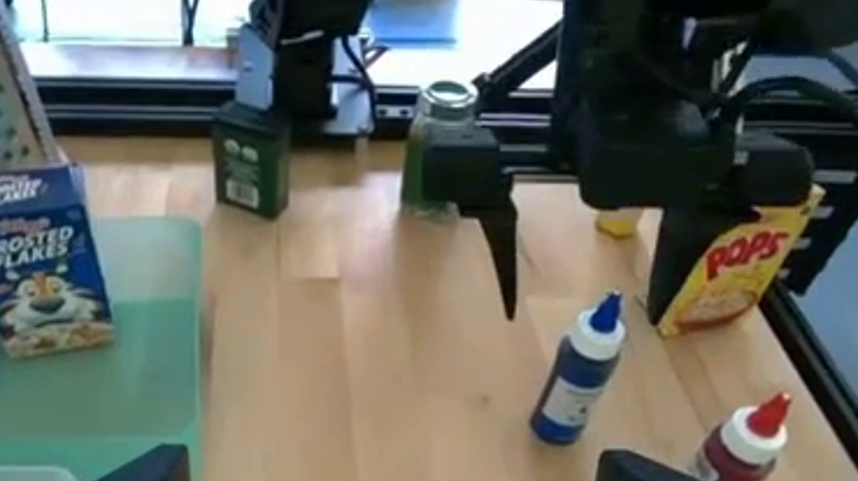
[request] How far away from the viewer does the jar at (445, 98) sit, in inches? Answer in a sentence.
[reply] The jar at (445, 98) has a depth from the camera of 22.8 in.
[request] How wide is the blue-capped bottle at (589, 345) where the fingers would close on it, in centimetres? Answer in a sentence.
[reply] The breadth of the blue-capped bottle at (589, 345) is about 3.2 cm.
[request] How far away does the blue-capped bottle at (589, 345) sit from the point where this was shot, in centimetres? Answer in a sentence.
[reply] The depth of the blue-capped bottle at (589, 345) is 42.5 cm.
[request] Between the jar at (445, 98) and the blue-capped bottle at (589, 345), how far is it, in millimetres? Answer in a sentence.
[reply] The direct distance between the blue-capped bottle at (589, 345) and the jar at (445, 98) works out to 252 mm.
